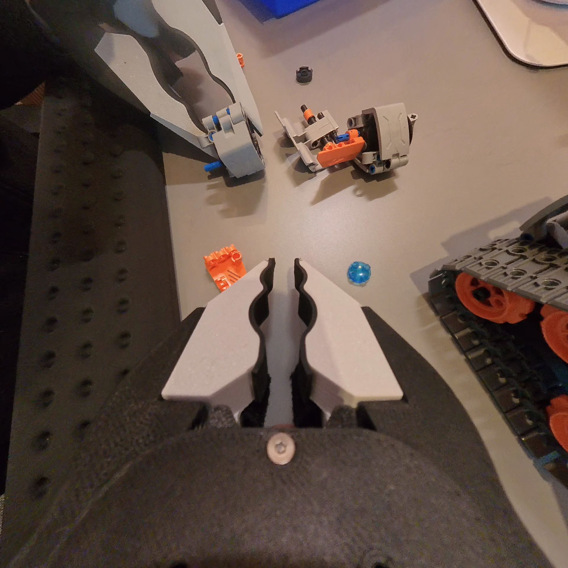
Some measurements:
Question: I'd like the distance from the camera to the spot at pixel column 61, row 1. Give it in centimetres.
Answer: 13.6 centimeters

Question: In the actual world, the orange panel at column 224, row 269 is how far from the spot at pixel column 441, row 27 in centimetres?
Answer: 33.2 centimeters

Question: Which is farther away in this picture, the spot at pixel column 477, row 57 or the blue round stud at column 359, row 273?
Answer: the spot at pixel column 477, row 57

Question: Give me the range from the camera to the orange panel at column 224, row 269. Give it in centimetres.
Answer: 17.2 centimeters

Question: How much distance separates the camera from the spot at pixel column 152, row 124 in centimetres?
Answer: 21.4 centimeters

Question: Of the spot at pixel column 195, row 336 and the spot at pixel column 25, row 297, which one is farther from the camera?
Answer: the spot at pixel column 25, row 297

Question: Is the spot at pixel column 43, row 418 less than 6 centimeters from the camera? Write 1 for yes and 0 for no.
Answer: 0

